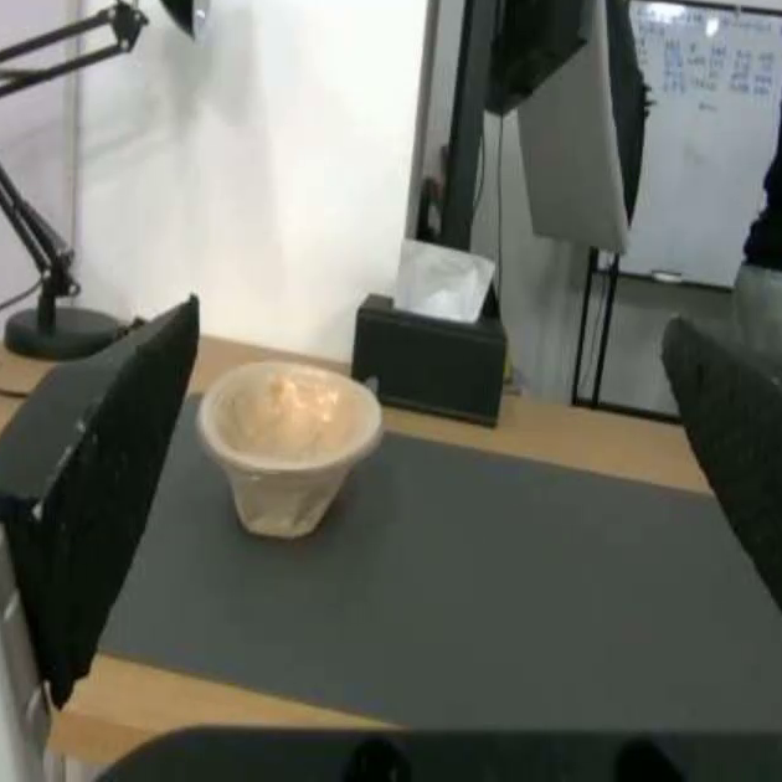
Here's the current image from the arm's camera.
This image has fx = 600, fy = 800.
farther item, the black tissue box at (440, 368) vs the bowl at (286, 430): black tissue box
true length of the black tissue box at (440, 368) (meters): 0.192
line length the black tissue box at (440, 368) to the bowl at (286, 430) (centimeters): 26.6
